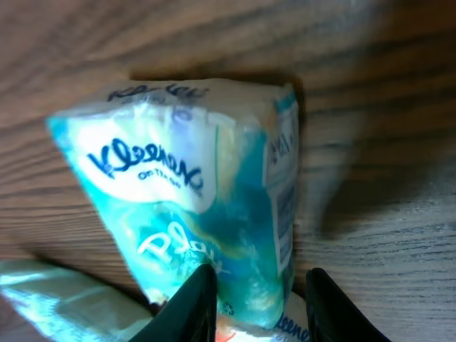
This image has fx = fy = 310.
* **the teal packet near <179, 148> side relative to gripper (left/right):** Left.
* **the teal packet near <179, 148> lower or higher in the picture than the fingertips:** Higher.
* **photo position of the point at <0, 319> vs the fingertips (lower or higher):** Lower.
